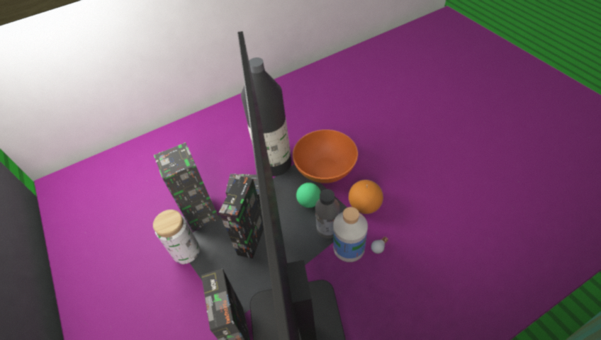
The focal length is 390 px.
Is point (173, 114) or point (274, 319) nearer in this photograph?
point (274, 319)

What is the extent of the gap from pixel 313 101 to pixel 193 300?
63.5 cm

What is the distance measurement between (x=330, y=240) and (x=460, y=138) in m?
0.45

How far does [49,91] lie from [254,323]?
28.15 inches

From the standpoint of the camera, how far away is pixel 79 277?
852mm

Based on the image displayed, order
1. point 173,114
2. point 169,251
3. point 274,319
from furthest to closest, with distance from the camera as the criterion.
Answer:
point 173,114 → point 169,251 → point 274,319

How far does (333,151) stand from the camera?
3.309 ft

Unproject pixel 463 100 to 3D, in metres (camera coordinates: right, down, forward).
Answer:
(0.459, -0.197, 1.112)

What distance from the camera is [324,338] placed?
28.73 inches

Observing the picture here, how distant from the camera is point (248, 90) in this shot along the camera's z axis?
47.0 centimetres

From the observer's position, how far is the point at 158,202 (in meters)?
0.96

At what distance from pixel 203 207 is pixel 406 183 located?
476mm

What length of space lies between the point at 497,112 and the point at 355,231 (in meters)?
0.60

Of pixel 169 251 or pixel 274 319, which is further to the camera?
pixel 169 251

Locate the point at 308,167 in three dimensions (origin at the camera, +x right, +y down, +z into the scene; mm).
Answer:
(20, -6, 989)

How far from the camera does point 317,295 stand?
0.78 m

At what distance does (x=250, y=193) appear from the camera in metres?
0.77

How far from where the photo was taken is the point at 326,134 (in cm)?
99.8

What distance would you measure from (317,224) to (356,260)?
11.0 cm

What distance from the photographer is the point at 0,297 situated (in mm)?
690

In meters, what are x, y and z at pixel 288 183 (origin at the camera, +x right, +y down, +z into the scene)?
(-0.031, 0.032, 0.971)

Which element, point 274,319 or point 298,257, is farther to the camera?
point 298,257

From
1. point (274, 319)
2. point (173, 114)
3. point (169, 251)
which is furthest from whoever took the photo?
point (173, 114)
